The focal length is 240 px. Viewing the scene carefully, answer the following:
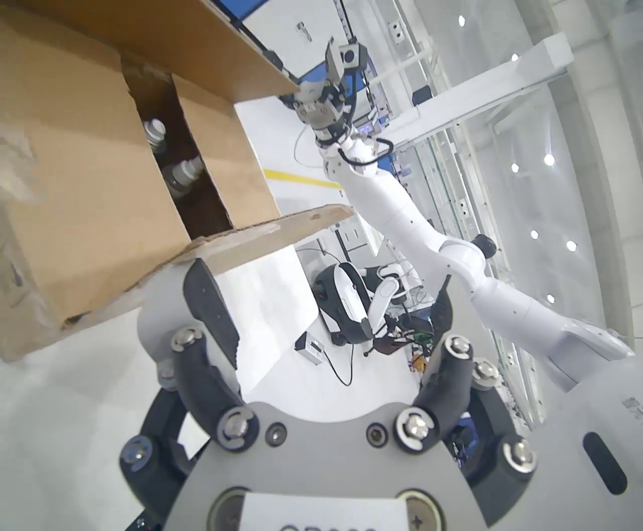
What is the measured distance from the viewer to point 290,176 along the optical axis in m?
2.67

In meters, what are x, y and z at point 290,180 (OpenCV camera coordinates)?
(-0.411, -0.943, 2.648)

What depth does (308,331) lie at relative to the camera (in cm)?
181.2

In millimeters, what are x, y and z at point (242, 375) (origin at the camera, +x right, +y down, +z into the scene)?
(-154, 199, 430)

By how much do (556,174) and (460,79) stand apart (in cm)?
397.1

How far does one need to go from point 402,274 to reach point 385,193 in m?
1.55

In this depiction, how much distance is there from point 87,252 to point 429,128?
27.268ft

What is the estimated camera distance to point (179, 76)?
27.2cm

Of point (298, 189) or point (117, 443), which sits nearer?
point (117, 443)

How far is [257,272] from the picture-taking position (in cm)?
56.2

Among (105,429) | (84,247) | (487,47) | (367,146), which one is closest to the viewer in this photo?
(84,247)

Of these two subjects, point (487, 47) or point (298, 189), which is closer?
point (298, 189)

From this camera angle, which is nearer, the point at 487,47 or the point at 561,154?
the point at 561,154

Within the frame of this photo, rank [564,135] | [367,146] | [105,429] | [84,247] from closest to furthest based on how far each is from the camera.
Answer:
[84,247], [105,429], [367,146], [564,135]

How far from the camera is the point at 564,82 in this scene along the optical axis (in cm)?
528.4

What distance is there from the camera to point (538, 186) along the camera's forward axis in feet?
19.75

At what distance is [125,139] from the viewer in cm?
19.2

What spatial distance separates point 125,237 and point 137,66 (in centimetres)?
20.0

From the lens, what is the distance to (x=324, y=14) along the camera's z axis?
8.749 feet

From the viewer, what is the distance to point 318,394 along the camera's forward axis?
1.70 m

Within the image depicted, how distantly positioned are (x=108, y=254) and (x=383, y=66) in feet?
27.43

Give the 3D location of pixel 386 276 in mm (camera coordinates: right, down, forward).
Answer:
(502, 90, 2052)

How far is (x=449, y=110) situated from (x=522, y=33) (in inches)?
123.74
